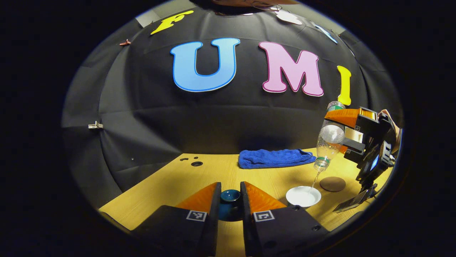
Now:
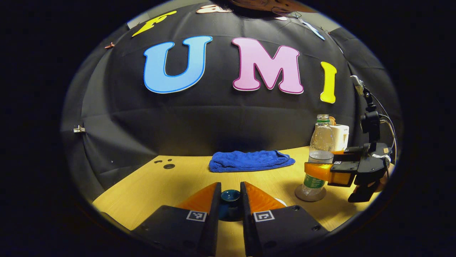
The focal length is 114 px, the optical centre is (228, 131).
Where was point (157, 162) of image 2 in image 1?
[184, 160]
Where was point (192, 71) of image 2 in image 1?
[223, 72]
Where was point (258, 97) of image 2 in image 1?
[284, 99]
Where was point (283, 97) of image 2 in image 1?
[306, 99]
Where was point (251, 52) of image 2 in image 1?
[277, 56]
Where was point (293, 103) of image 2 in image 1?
[314, 105]
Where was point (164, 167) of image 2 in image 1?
[191, 164]
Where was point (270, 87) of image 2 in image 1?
[295, 89]
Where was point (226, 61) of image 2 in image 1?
[254, 64]
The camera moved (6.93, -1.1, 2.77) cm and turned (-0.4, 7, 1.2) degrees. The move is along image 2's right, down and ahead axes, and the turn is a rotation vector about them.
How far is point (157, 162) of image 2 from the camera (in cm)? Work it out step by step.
Match in image 1: (184, 160)
Lens distortion: too large to triangulate
Depth by eye ≈ 48.8 cm
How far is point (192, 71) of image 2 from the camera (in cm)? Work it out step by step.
Match in image 1: (223, 72)
Lens distortion: too large to triangulate
Depth by eye ≈ 39.2 cm
